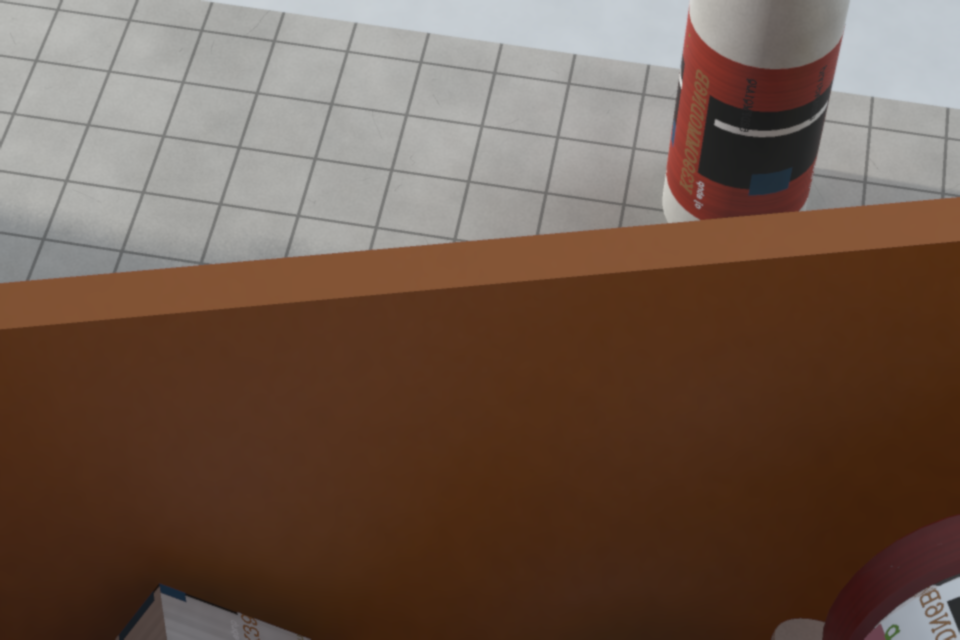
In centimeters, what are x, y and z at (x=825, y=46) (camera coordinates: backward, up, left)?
(-71.7, 8.6, -10.9)

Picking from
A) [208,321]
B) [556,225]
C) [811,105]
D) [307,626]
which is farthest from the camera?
[556,225]

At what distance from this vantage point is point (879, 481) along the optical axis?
57.3 centimetres

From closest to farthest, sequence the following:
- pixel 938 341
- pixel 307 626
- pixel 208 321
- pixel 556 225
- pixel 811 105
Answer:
1. pixel 208 321
2. pixel 938 341
3. pixel 307 626
4. pixel 811 105
5. pixel 556 225

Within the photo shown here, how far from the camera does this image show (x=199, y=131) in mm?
819

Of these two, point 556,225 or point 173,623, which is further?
point 556,225

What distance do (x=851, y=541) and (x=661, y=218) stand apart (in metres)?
0.228

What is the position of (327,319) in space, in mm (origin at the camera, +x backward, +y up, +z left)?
(-491, 0, 33)

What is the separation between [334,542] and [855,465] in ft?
0.430

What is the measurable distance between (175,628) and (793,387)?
157 millimetres

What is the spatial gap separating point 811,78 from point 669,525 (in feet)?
0.677

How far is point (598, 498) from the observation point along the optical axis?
0.561 m

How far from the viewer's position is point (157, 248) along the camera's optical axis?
78.3cm

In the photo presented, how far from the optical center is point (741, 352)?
1.714ft

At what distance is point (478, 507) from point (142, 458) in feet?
0.282

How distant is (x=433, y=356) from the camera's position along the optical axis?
50.7cm

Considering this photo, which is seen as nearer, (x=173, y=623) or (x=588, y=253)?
(x=588, y=253)

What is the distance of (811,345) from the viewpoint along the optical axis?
52.4 centimetres

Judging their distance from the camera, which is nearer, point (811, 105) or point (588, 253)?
point (588, 253)

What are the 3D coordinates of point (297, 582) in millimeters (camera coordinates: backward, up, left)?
(-570, -66, 46)

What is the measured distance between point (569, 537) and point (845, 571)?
8.3 centimetres

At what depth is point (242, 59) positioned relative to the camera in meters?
0.842

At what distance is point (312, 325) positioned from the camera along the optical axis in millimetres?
492
